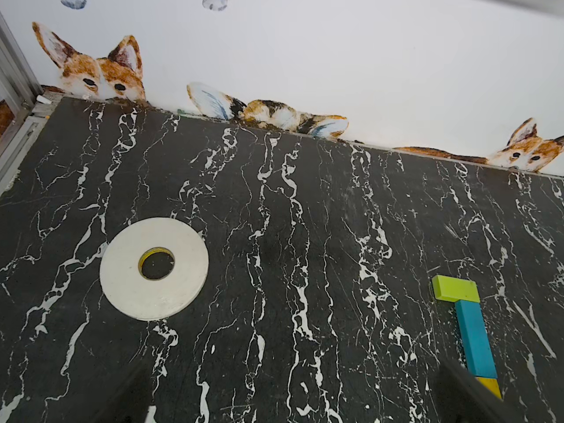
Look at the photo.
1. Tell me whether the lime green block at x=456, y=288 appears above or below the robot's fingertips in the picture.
In the picture, the lime green block at x=456, y=288 is above the robot's fingertips.
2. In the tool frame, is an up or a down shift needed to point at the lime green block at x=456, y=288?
Go down.
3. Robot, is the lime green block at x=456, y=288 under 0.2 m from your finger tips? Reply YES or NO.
NO
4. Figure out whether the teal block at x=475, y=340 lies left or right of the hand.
Confirmed: right.
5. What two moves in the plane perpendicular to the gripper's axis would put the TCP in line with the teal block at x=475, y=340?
It's 0.233 m to the right and 0.223 m down.
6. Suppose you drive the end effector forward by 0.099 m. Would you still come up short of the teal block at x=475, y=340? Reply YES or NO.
YES
